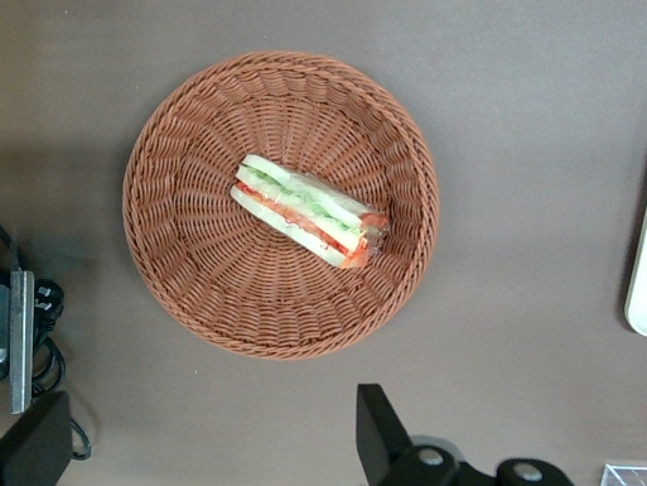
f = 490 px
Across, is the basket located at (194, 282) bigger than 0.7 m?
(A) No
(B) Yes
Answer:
A
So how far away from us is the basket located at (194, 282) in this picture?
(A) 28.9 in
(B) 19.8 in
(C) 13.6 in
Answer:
B
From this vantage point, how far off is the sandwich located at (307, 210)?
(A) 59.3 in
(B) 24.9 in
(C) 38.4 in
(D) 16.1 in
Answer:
D
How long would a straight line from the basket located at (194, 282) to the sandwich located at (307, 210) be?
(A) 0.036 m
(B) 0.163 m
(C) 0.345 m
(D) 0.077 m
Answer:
B
